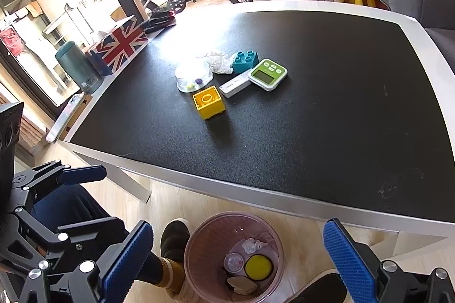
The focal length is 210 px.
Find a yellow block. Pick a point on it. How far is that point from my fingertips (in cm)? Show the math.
Where the fingertips would meet: at (238, 222), depth ≈ 12.9 cm
Yellow block: at (209, 104), depth ≈ 24.4 cm
Ahead = object depth − fingertip depth = 24.4 − 12.9 = 11.5 cm
Right of the fingertips ≈ -3.3 cm
Down from the fingertips ≈ -10.7 cm
Total distance = √(ahead² + right² + down²) = √(11.5² + (-3.3)² + (-10.7)²) = 16.1 cm
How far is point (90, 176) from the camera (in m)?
0.196
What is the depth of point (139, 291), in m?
0.590
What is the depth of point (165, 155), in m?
0.251
